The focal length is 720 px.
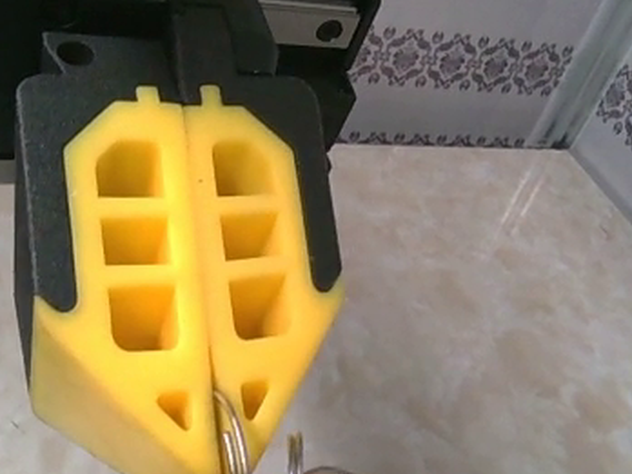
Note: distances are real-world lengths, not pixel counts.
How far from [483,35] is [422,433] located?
490 mm

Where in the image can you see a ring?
[295, 462]

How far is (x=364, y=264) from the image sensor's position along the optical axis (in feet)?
2.062

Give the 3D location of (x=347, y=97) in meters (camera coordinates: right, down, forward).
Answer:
(0.008, -0.034, 0.174)

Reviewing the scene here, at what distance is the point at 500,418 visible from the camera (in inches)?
21.08

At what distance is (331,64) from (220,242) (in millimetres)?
72

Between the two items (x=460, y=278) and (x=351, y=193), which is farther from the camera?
(x=351, y=193)

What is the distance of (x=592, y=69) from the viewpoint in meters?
0.870

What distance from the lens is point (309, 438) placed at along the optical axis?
47.9cm

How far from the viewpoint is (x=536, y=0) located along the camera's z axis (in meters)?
0.800

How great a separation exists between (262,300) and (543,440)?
0.467 metres

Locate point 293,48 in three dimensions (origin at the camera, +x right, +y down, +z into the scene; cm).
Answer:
(-0.5, -4.3, 16.3)

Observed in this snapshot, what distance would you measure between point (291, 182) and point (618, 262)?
0.677 m

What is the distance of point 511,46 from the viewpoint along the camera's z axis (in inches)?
32.85

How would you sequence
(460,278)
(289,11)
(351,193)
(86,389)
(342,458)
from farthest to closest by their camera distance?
(351,193) → (460,278) → (342,458) → (289,11) → (86,389)

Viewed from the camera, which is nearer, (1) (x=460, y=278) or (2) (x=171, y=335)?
(2) (x=171, y=335)

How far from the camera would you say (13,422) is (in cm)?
43.2

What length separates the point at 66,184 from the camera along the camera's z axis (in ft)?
0.354
